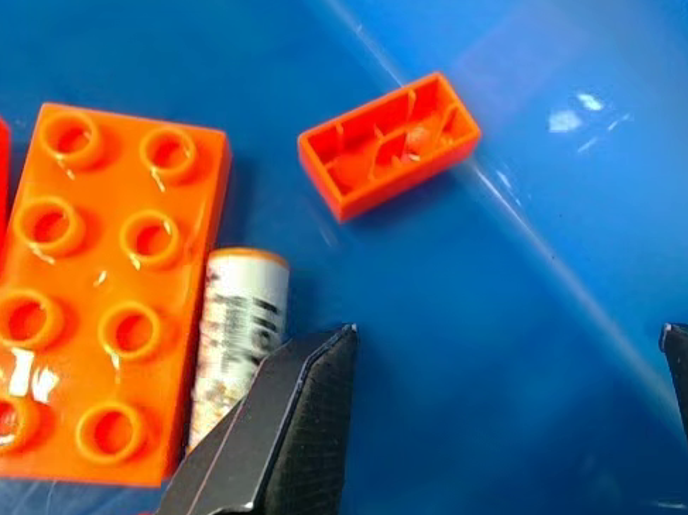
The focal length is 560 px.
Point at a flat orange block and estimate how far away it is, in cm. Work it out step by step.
Position in the image: (95, 289)
Opposite edges: (65, 480), (127, 116)
Size in pixels = sqrt((127 - 65)**2 + (480 - 116)**2) = 369 px
Real size ~ 6.2 cm
Depth = focal length * real size / size in pixels = 560 * 6.2 / 369 = 9.4 cm
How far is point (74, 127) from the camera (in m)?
0.10
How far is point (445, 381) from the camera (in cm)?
11.2
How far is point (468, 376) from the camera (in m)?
0.11
